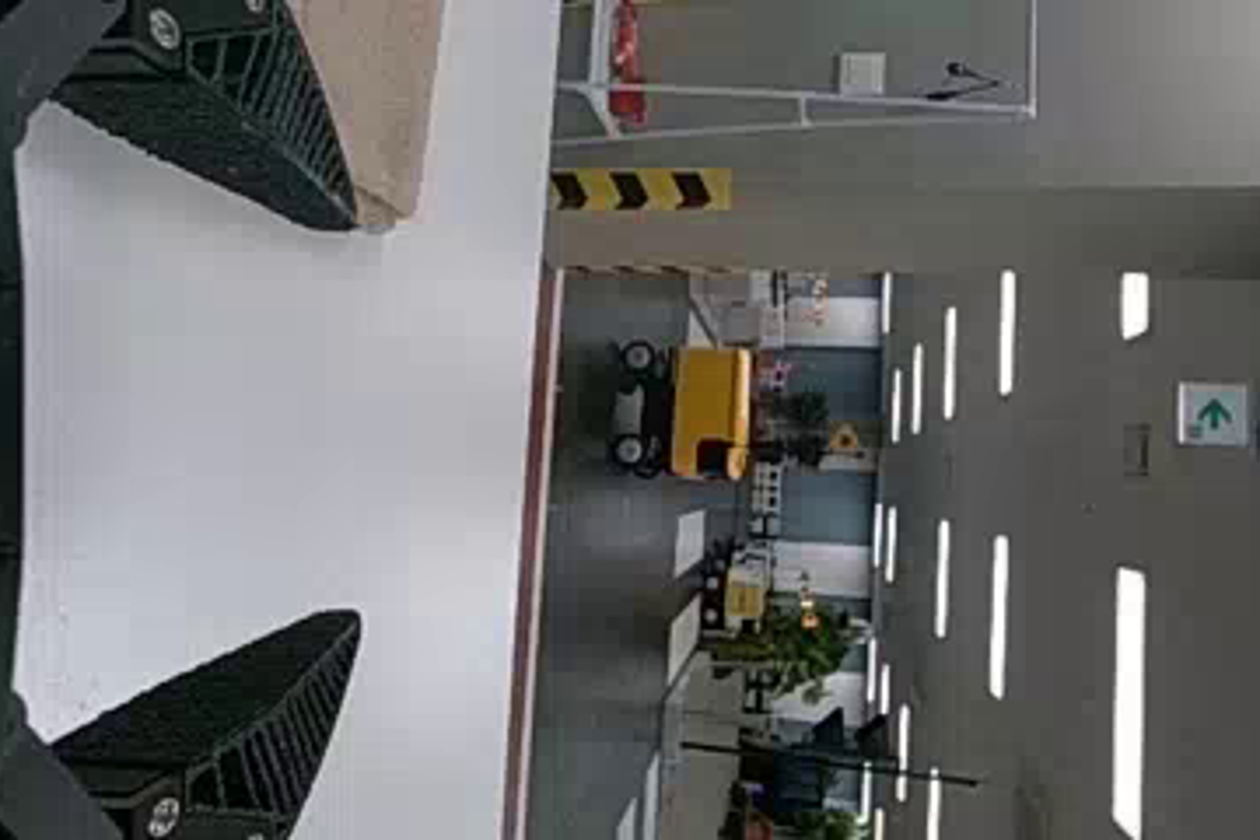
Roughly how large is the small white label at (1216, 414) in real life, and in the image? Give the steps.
True size ≈ 23.6 cm
Edge pixels: (1216, 383), (1216, 446)
Size in pixels = 446 - 383 = 63 px
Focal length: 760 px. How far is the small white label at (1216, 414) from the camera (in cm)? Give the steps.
Distance from the camera = focal length * true size / size in pixels = 760 * 23.6 / 63 = 284.7 cm
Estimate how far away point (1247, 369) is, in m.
2.91
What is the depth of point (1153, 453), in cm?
368.9
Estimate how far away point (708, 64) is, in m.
2.30
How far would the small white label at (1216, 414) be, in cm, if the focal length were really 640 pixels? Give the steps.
Distance from the camera = focal length * true size / size in pixels = 640 * 23.6 / 63 = 239.7 cm
